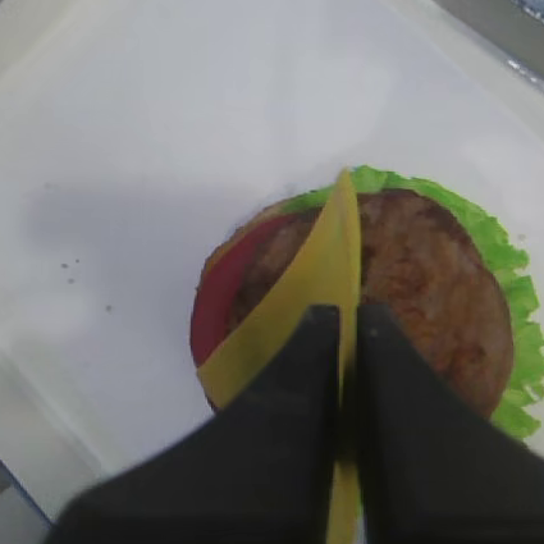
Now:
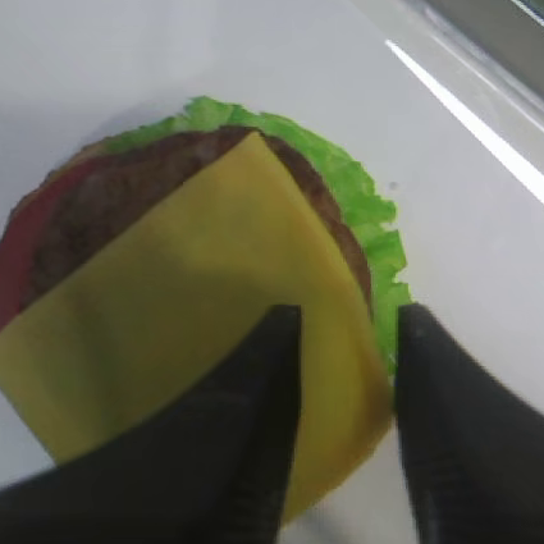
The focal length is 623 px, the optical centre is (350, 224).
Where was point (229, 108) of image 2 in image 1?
[384, 174]
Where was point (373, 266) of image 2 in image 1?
[511, 306]
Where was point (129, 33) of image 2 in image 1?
[297, 116]
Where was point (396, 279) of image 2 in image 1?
[529, 319]
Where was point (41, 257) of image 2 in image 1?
[243, 294]
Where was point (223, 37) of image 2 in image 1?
[373, 117]
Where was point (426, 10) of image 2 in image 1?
out of view
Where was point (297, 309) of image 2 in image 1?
on the gripper
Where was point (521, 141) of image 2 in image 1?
out of view
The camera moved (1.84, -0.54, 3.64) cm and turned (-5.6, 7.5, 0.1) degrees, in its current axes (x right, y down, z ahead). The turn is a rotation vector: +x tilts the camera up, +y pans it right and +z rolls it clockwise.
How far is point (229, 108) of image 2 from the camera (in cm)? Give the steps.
Same point in image 1: (384, 174)
Lens distortion: small
Without the rotation = (384, 174) rotated by (5.6, -7.5, -0.1) degrees = (302, 112)
Disparity in x = 302 - 229 = 73 px
Pixels from centre = 302 - 350 = -48 px
Depth = (focal length * move right - pixels from centre * move ahead) / disparity = (623 * 1.84 - (-48) * 3.64) / 73 = (1146.32 - (-174.72)) / 73 = 1321.04 / 73 = 18.1 cm
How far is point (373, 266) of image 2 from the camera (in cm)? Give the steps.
Same point in image 1: (511, 306)
Lens distortion: small
Without the rotation = (511, 306) rotated by (5.6, -7.5, -0.1) degrees = (425, 243)
Disparity in x = 425 - 373 = 52 px
Pixels from centre = 425 - 350 = 75 px
Depth = (focal length * move right - pixels from centre * move ahead) / disparity = (623 * 1.84 - 75 * 3.64) / 52 = (1146.32 - 273) / 52 = 873.32 / 52 = 16.8 cm
